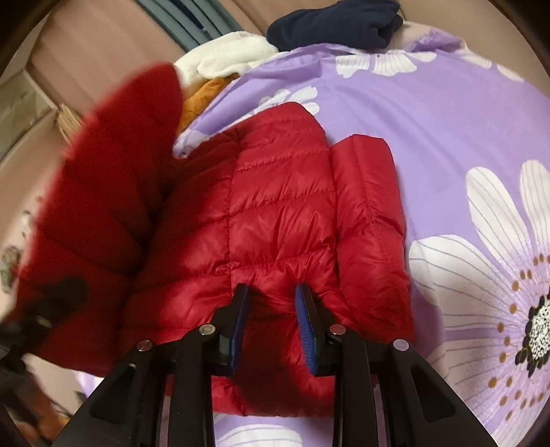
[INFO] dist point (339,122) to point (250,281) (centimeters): 20.8
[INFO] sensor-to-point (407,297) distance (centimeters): 8.7
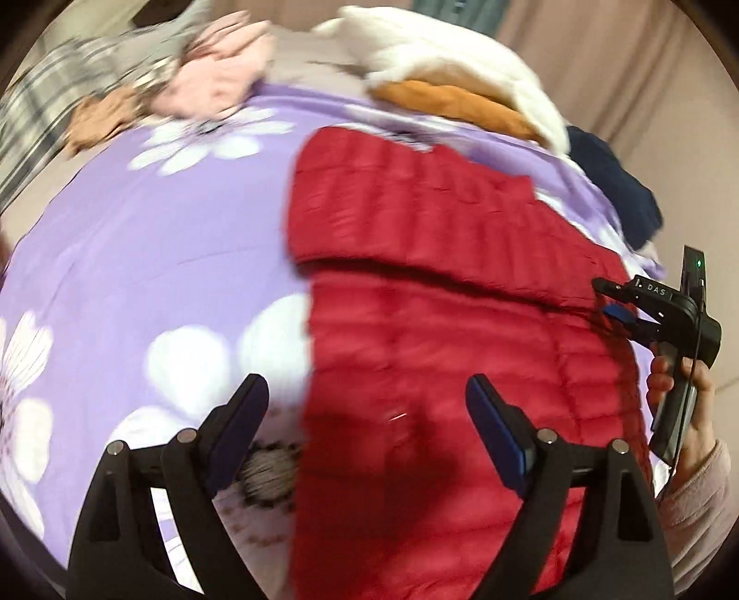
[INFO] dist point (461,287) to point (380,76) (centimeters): 42.7
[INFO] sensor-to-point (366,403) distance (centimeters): 16.6
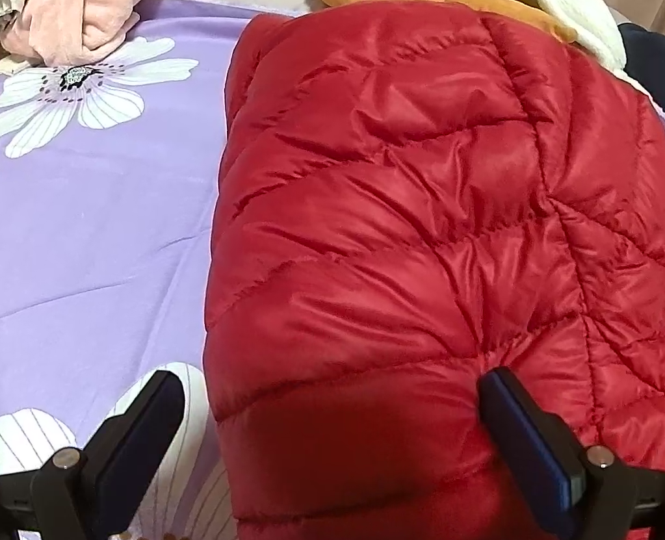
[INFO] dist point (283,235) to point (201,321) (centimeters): 11.0
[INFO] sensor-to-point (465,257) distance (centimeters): 10.8
